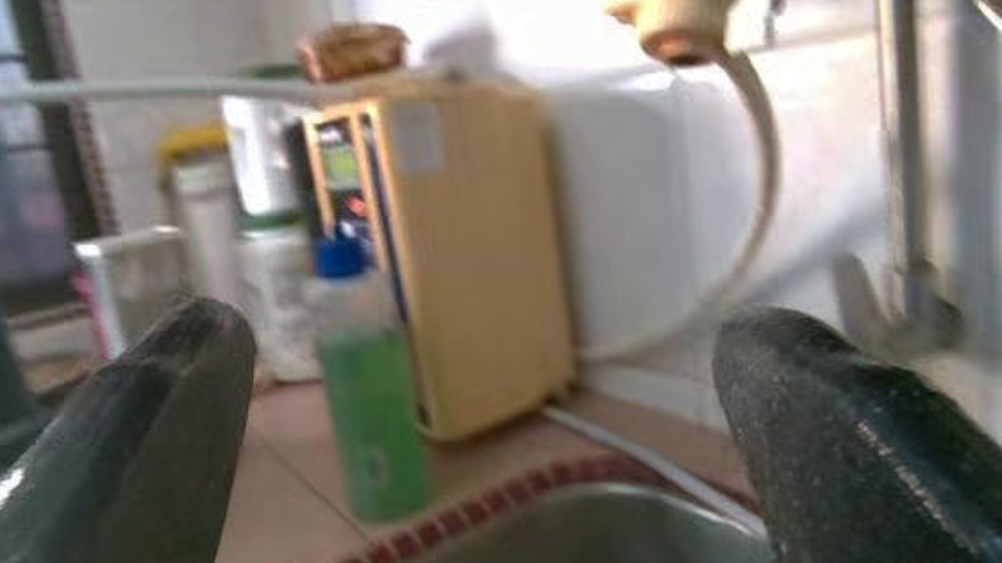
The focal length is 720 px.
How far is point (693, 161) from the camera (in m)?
0.51
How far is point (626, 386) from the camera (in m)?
0.62
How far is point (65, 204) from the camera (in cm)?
100.1
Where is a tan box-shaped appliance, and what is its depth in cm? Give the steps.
Pixel: (433, 172)
Edges: (417, 83), (475, 430)
Size in the image = √((475 - 417)² + (430 - 83)²) = 352 px
Actual size ≈ 27.2 cm
Depth = focal length × actual size / size in the image = 720 × 27.2 / 352 = 55.6 cm
